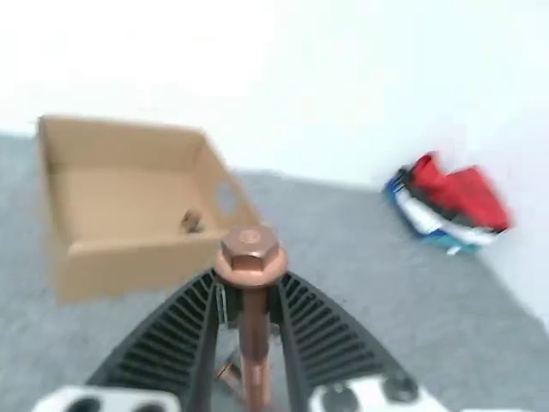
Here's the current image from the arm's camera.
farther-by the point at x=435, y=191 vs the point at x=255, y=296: 23.3 inches
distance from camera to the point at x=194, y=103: 20.3 inches
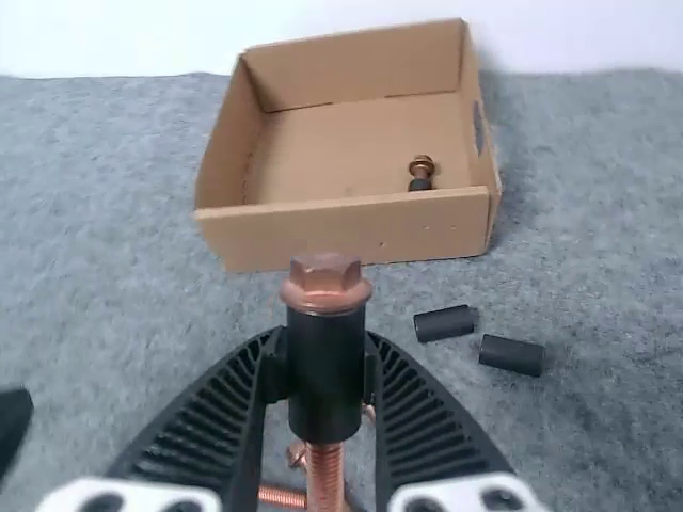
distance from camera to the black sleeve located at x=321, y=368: 4.2 inches
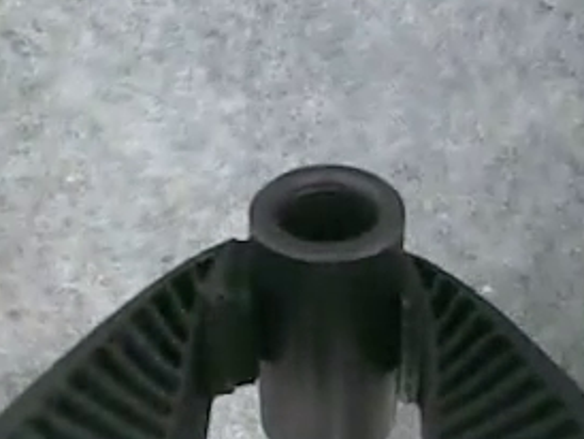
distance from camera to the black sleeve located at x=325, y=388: 5.0 inches
